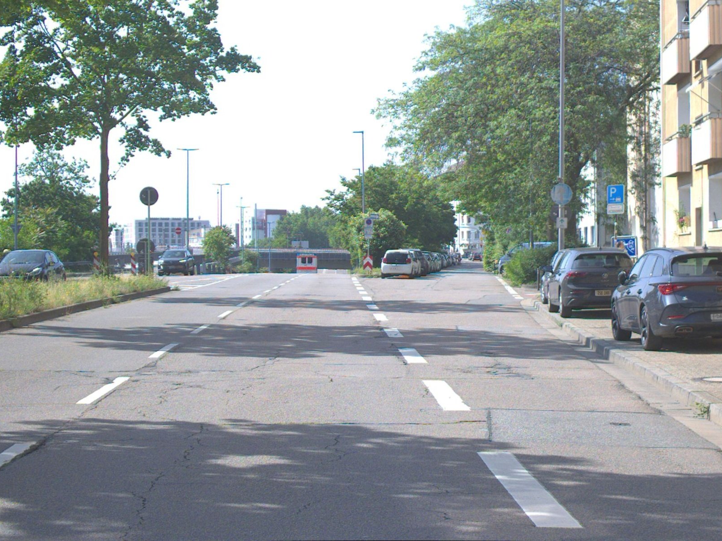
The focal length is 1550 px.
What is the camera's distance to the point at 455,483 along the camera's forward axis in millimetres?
10034

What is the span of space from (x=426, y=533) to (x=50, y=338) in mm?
16168

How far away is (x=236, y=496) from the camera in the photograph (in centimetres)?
934

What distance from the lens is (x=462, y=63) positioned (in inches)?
2571

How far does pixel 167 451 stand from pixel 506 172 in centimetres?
6216

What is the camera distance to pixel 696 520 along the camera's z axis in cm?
881

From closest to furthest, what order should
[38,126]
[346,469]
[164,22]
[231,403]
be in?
[346,469] → [231,403] → [164,22] → [38,126]

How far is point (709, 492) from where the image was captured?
9.90 metres

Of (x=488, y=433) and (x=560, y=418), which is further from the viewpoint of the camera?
(x=560, y=418)

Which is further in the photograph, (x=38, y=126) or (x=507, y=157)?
(x=507, y=157)

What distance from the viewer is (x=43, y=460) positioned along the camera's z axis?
1069 centimetres

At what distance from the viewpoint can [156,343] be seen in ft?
74.8

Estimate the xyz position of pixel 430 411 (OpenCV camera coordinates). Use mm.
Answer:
(639, 1293, 14265)

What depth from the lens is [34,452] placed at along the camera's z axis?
11263mm

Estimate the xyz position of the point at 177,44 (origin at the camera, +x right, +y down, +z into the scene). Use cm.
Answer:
(-490, -601, 4133)

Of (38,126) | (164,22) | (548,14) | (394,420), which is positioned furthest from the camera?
(548,14)

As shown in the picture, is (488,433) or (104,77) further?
(104,77)

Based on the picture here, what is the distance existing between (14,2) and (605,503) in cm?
2295

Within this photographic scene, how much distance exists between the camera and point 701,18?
4609 centimetres

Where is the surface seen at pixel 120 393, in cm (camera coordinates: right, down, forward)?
(-241, 122, 1549)

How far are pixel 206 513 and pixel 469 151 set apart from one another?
53193mm

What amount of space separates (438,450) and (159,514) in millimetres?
3485

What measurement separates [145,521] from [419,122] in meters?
55.4
